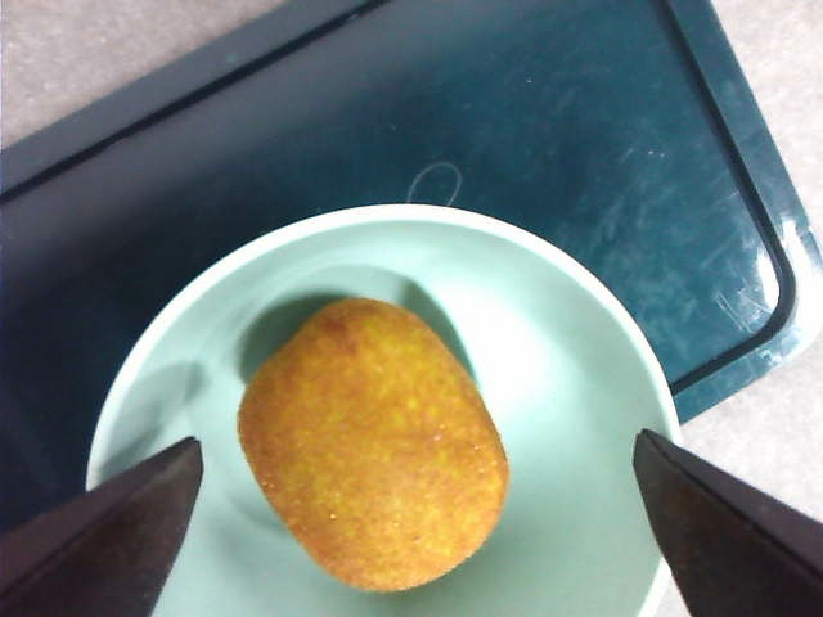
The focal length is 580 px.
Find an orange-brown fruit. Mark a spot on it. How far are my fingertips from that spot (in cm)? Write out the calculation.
Where the fingertips would meet: pixel (426, 449), depth ~ 12.3 cm
Orange-brown fruit: pixel (369, 440), depth ~ 13.3 cm
Ahead = object depth - fingertip depth = 13.3 - 12.3 = 1.0 cm
Right of the fingertips ~ -1.3 cm
Down from the fingertips ~ 0.0 cm
Total distance = sqrt(ahead**2 + right**2 + down**2) = sqrt(1.0**2 + (-1.3)**2 + 0.0**2) = 1.6 cm
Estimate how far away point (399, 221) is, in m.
0.126
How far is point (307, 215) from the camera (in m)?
0.174
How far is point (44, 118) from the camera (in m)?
0.166
